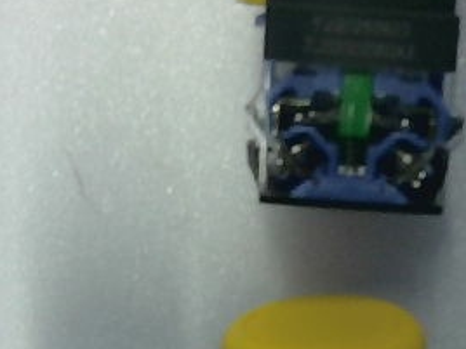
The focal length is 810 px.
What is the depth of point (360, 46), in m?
0.133
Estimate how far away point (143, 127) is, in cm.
16.6
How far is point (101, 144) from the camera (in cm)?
16.6
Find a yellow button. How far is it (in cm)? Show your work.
Pixel: (320, 342)
Opposite edges: (221, 347), (422, 338)
Apparent size = sqrt((422 - 221)^2 + (347 - 338)^2) = 201 px
True size: about 3.9 cm
Distance from the camera = focal length * true size / apparent size = 810 * 3.9 / 201 = 15.7 cm
